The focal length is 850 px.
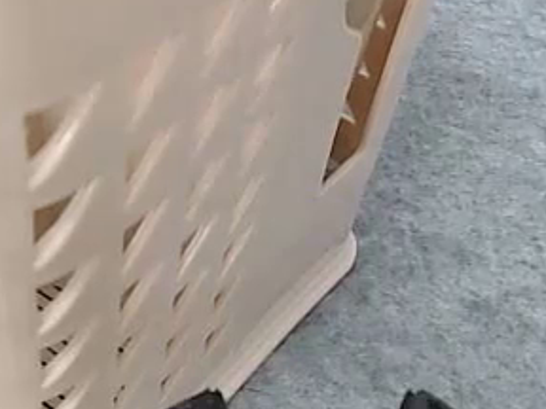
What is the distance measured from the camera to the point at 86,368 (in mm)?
153

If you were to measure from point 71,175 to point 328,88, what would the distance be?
0.257 feet

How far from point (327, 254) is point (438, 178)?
71 millimetres

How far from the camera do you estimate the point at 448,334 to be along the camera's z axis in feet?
0.833

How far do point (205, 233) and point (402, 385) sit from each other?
99 millimetres

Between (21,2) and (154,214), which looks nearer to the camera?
(21,2)

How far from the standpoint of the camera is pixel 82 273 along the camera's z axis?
0.132 meters

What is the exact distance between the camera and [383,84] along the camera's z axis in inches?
8.33

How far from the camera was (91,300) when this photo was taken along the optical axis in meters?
0.140

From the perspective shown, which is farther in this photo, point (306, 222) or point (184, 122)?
point (306, 222)

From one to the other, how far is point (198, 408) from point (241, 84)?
0.053 metres

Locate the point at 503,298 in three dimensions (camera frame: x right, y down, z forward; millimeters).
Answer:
(73, 30, 267)

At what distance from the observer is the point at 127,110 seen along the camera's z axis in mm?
117

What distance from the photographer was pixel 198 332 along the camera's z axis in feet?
0.637

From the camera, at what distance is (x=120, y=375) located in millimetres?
168

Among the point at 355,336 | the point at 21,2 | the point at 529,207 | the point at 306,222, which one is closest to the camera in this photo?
the point at 21,2

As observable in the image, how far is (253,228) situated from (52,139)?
0.274 feet

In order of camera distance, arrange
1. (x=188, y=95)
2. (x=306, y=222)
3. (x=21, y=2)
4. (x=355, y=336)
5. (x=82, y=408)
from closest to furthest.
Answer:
(x=21, y=2), (x=188, y=95), (x=82, y=408), (x=306, y=222), (x=355, y=336)

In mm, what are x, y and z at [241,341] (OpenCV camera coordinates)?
(-8, 37, 226)

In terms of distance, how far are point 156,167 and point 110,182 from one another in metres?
0.010

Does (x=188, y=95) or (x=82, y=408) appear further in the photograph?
(x=82, y=408)

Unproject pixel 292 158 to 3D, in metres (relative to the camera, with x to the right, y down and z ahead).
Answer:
(0.004, -0.010, 0.183)

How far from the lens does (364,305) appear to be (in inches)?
10.11
